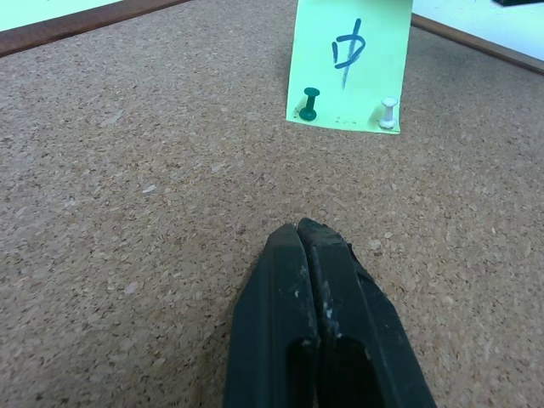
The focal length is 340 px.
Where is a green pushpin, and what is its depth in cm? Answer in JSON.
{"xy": [308, 114], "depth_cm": 14.6}
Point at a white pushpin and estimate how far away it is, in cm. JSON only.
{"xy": [388, 122], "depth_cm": 15.0}
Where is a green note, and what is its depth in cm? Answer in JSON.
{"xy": [350, 42], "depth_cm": 15.7}
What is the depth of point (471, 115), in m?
0.169
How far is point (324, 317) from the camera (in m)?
0.062
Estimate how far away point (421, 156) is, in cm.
14.2
